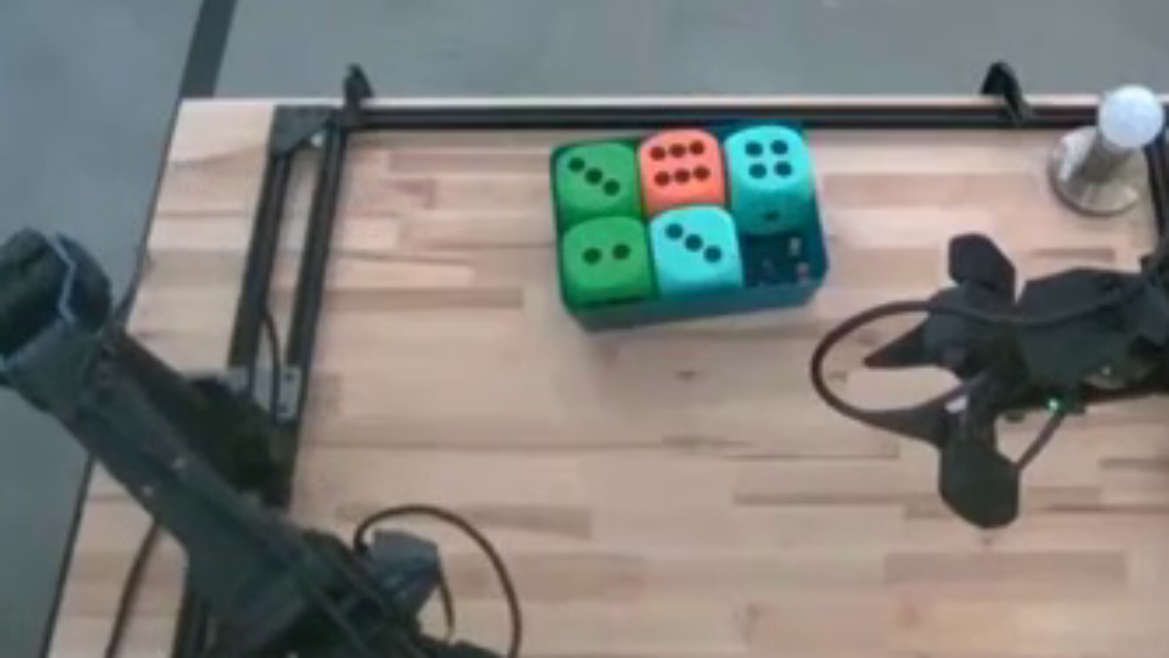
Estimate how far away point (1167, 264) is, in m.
0.644
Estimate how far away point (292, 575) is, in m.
0.637
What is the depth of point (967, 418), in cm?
70.6
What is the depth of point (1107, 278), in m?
0.590
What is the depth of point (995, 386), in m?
0.642
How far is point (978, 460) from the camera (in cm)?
66.9
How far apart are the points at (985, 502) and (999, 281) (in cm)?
15.5
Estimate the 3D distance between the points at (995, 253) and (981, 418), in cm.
11.6
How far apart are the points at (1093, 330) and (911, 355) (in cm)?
19.3
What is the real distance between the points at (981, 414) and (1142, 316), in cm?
14.7
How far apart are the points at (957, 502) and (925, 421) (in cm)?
6.0
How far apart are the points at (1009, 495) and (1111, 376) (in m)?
0.121
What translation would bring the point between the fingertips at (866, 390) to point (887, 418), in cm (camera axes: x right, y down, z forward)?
1.0, 1.5, -3.3
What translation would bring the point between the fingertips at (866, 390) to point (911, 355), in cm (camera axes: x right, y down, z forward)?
3.0, -2.5, -0.7
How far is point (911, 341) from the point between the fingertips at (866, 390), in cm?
4.9
